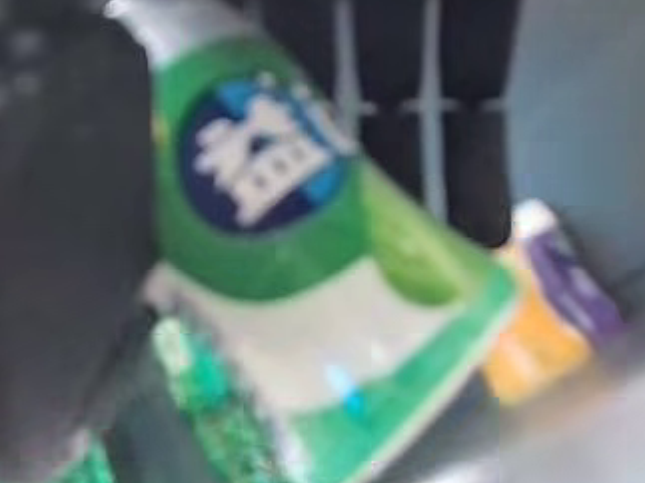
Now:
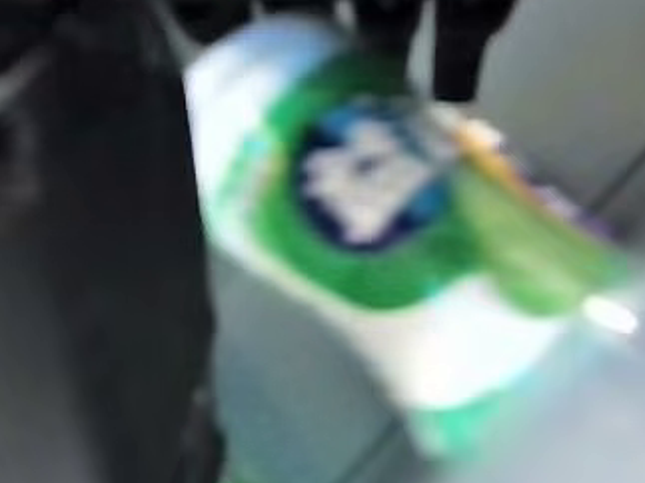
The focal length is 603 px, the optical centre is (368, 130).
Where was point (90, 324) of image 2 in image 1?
on the gripper
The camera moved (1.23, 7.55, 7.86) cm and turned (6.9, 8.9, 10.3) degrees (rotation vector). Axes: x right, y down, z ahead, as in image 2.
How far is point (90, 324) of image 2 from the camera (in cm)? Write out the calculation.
Match in image 1: it moves with the camera, so can't triangulate
Depth by eye ~ 6.1 cm
